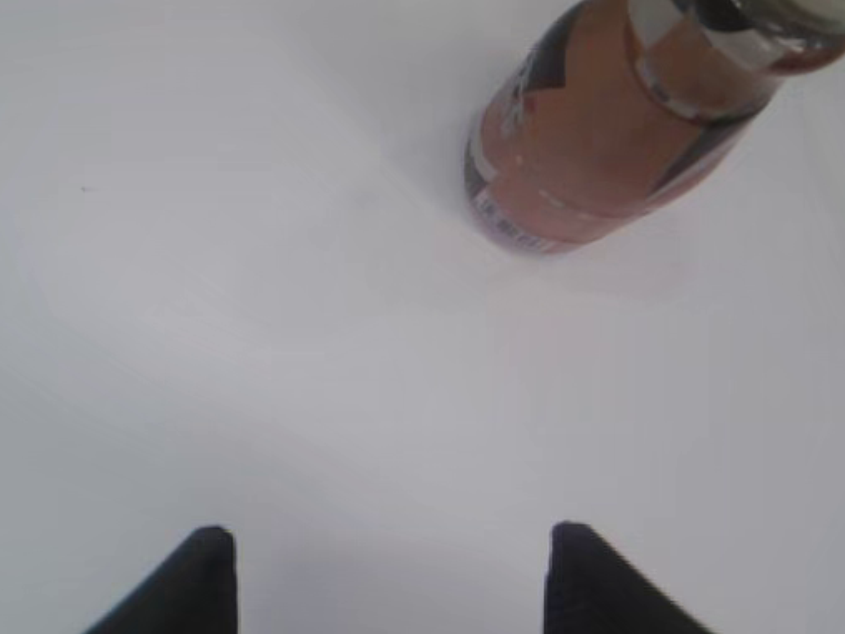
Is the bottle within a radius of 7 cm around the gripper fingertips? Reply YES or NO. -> NO.
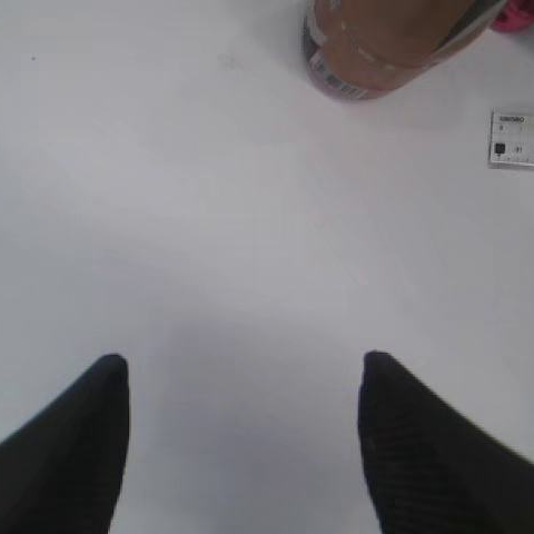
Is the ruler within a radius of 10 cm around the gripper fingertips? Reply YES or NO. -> NO.
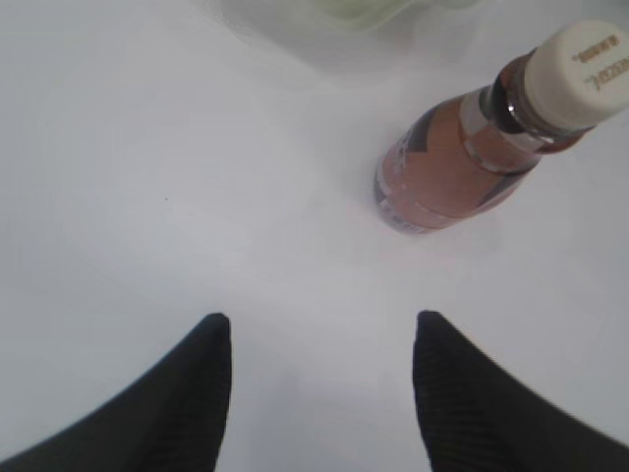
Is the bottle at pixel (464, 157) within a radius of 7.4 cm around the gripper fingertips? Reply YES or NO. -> NO.
